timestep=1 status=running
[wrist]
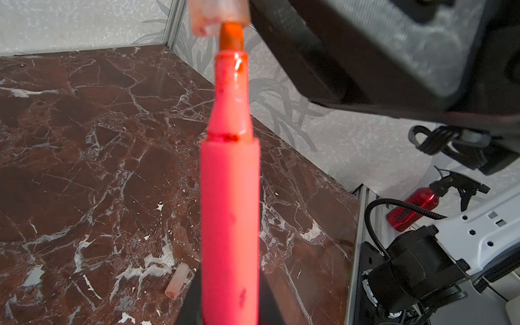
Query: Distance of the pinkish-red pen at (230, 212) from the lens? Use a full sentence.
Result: From the lens, the pinkish-red pen at (230, 212) is about 59 millimeters away.
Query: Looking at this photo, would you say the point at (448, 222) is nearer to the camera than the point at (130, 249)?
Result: No.
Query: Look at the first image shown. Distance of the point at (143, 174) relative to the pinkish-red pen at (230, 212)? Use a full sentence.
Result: Measured in 3D, the distance from the pinkish-red pen at (230, 212) to the point at (143, 174) is 375 millimeters.
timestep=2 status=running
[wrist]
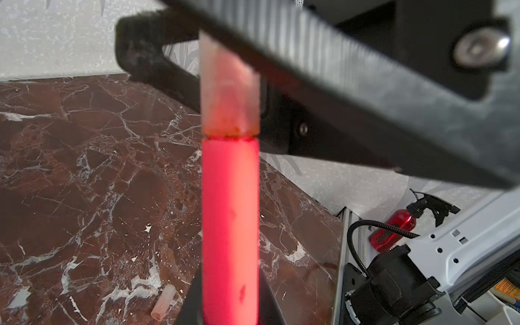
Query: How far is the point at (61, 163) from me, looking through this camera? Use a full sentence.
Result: The point at (61, 163) lies at roughly 367 millimeters from the camera.
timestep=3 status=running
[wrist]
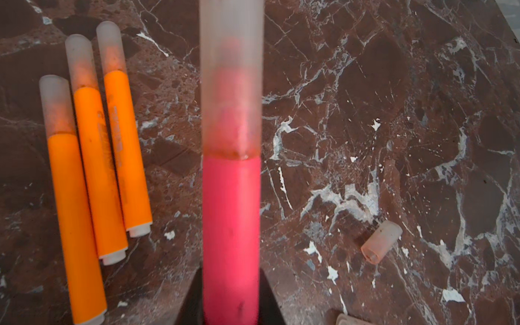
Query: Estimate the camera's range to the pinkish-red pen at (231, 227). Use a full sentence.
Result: In camera coordinates, the pinkish-red pen at (231, 227) has a depth of 63 millimeters.
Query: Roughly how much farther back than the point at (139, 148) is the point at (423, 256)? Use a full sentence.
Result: Compared with the point at (139, 148), the point at (423, 256) is farther from the lens by 100 millimeters.
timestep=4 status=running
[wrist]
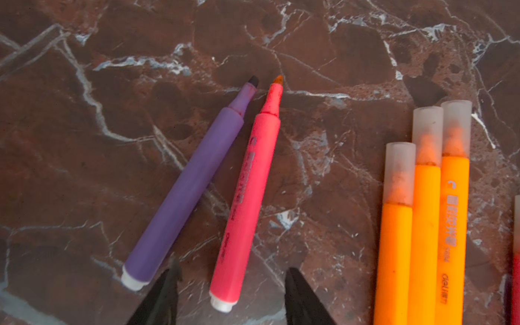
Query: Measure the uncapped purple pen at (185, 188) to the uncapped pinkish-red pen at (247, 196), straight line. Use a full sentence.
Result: The segment joining the uncapped purple pen at (185, 188) and the uncapped pinkish-red pen at (247, 196) has a length of 33 millimeters.
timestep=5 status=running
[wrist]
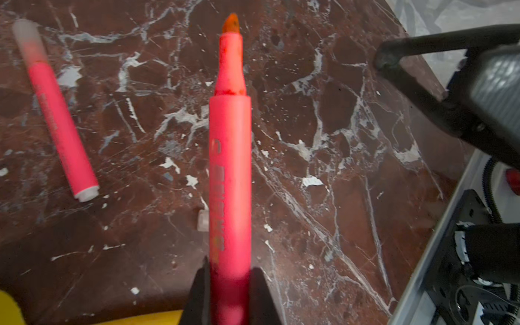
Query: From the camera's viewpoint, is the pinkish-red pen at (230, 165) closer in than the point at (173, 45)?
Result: Yes.
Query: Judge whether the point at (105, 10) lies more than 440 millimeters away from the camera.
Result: No.
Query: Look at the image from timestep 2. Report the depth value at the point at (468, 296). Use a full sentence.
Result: The point at (468, 296) lies at roughly 663 millimeters from the camera.
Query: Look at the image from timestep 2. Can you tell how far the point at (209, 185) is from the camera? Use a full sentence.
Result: Measured from the camera, the point at (209, 185) is 61 millimeters away.
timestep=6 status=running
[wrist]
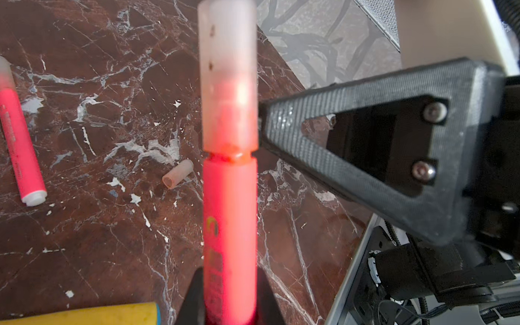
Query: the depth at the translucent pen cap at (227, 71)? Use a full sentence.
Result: From where the picture was taken, the translucent pen cap at (227, 71) is about 57 millimeters away.
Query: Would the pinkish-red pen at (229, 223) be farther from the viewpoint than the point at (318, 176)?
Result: No.
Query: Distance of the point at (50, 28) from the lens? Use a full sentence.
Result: The point at (50, 28) lies at roughly 251 millimeters from the camera.
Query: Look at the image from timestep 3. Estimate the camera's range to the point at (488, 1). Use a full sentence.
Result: The distance between the camera and the point at (488, 1) comes out to 452 millimeters.
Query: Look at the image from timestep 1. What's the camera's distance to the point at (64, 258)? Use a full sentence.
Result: The depth of the point at (64, 258) is 266 millimeters.
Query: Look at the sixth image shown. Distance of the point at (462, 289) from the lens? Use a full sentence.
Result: Looking through the camera, the point at (462, 289) is about 328 millimeters away.
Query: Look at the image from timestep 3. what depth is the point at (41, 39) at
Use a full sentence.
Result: Relative to the camera, the point at (41, 39) sits at a depth of 145 millimeters.
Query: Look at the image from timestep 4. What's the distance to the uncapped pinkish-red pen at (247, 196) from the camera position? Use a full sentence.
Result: The camera sees the uncapped pinkish-red pen at (247, 196) at a depth of 138 millimeters.
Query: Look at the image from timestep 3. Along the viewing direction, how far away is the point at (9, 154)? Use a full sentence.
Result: The distance between the camera and the point at (9, 154) comes out to 128 millimeters.
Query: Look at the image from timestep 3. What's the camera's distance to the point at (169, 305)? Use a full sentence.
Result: The point at (169, 305) lies at roughly 154 millimeters from the camera.
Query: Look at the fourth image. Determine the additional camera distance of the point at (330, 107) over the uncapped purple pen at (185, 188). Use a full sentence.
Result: Relative to the camera, the point at (330, 107) is deeper than the uncapped purple pen at (185, 188) by 36 millimeters.
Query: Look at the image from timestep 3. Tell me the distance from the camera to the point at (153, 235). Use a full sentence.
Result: The image puts the point at (153, 235) at a depth of 156 millimeters.
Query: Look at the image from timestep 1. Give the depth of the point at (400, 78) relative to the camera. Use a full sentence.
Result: The camera depth at the point at (400, 78) is 66 millimeters.
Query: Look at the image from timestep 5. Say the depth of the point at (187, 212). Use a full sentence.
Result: The z-distance from the camera to the point at (187, 212) is 203 millimeters.
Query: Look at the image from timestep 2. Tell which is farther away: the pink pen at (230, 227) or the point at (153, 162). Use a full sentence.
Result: Of the pink pen at (230, 227) and the point at (153, 162), the more remote from the camera is the point at (153, 162).
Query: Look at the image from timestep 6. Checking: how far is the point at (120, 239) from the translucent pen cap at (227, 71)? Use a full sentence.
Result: The real-world distance between the point at (120, 239) and the translucent pen cap at (227, 71) is approximately 206 millimeters.
